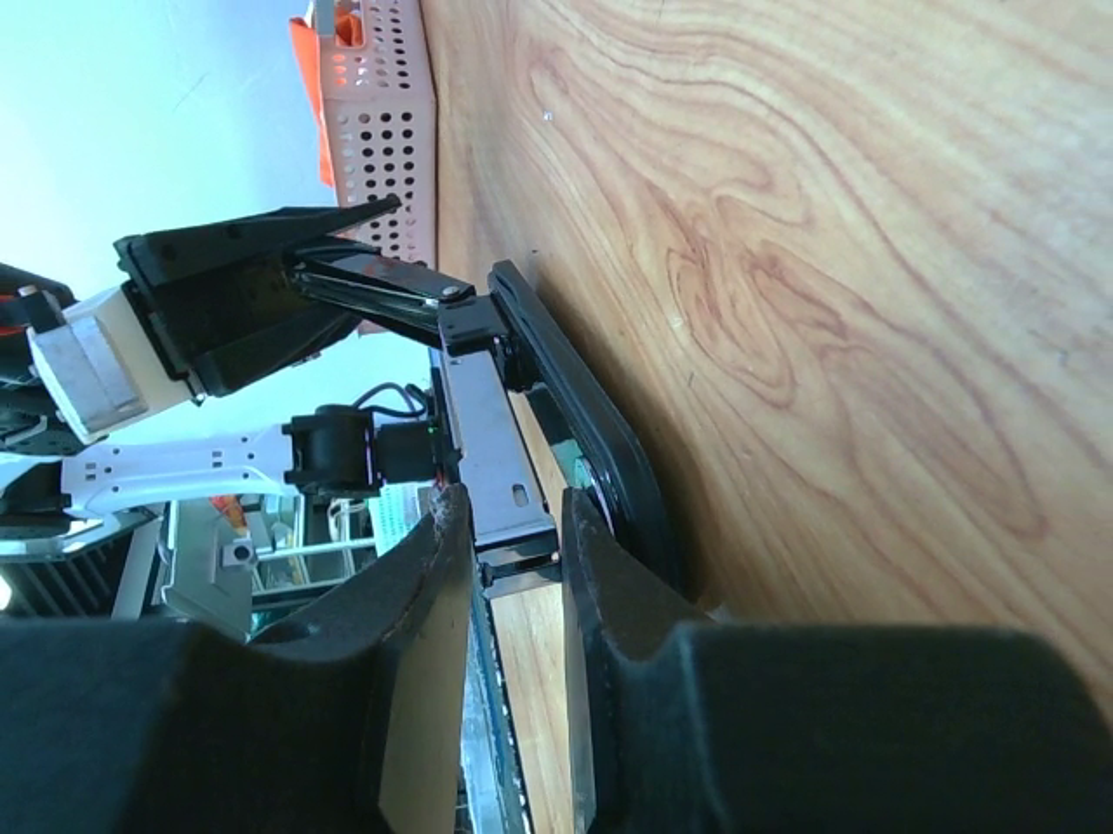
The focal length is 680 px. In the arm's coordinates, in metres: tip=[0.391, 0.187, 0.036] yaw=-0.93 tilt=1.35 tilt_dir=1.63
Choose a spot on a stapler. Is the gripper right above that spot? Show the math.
Stapler: at (560, 391)
Where the gripper would land: (522, 501)
Offset right in the picture ≈ -0.023 m, ignoring height (the point only appears right of the landing spot because of the viewpoint)
Offset up in the picture ≈ 0.018 m
Picture right, in the arm's axes = (cos(yaw), sin(yaw)) = (cos(-0.93), sin(-0.93)) = (0.598, -0.802)
Picture up, in the arm's axes = (-sin(yaw), cos(yaw)) = (0.802, 0.598)
Move = offset right × picture right + offset up × picture up = -0.023 × (0.598, -0.802) + 0.018 × (0.802, 0.598) = (0.001, 0.029) m
New position = tip + move = (0.391, 0.187) + (0.001, 0.029) = (0.392, 0.216) m
Length of the move = √(0.001² + 0.029²) = 0.029 m
Lined up (within 0.02 m)? 0.029 ≥ 0.02, so no
